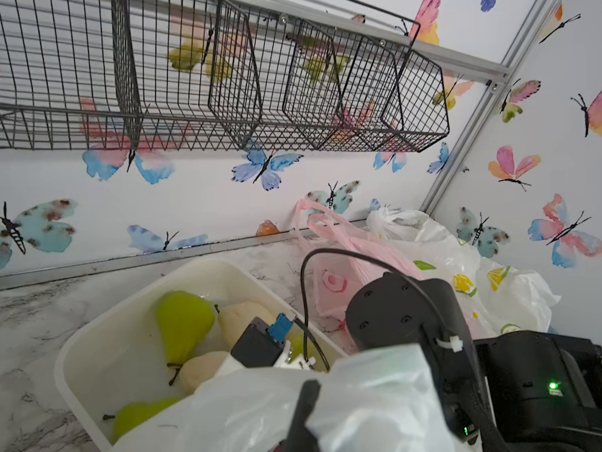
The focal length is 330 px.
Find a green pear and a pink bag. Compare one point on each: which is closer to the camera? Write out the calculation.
Green pear: pixel (185, 313), depth ≈ 43.5 cm
Pink bag: pixel (334, 286), depth ≈ 60.9 cm
Comparison: 43.5 < 60.9
Answer: green pear
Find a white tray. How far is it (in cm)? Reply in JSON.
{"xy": [112, 370], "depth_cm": 41.8}
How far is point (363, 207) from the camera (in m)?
0.852
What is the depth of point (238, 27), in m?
0.429
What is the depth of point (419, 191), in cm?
96.1
